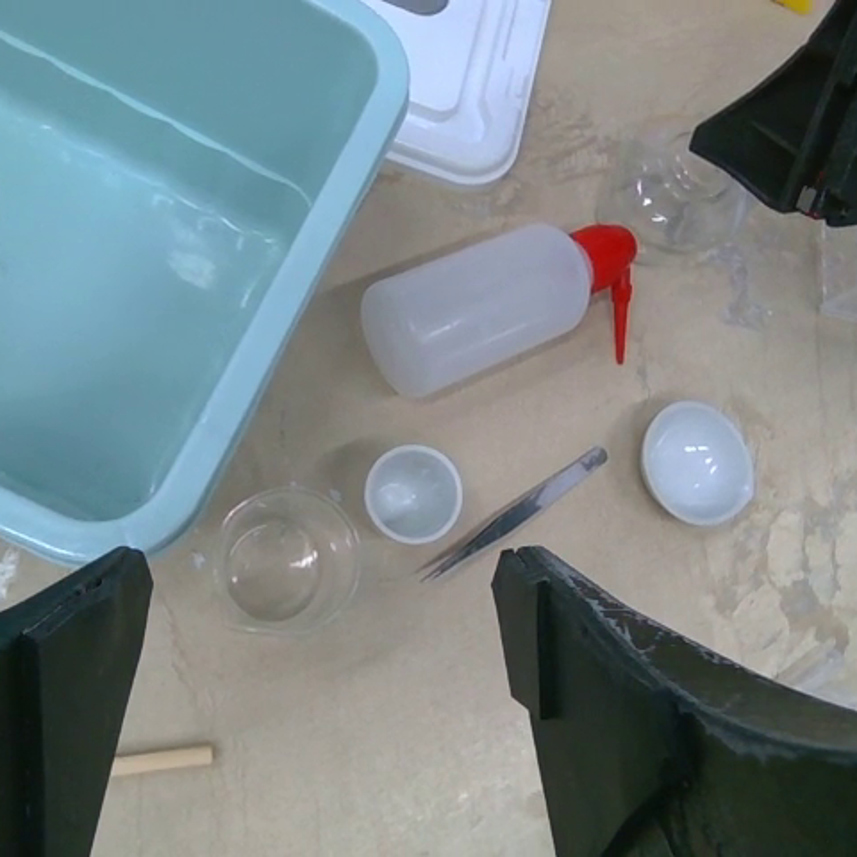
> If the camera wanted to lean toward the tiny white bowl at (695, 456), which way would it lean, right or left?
Right
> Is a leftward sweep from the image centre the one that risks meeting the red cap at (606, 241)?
No
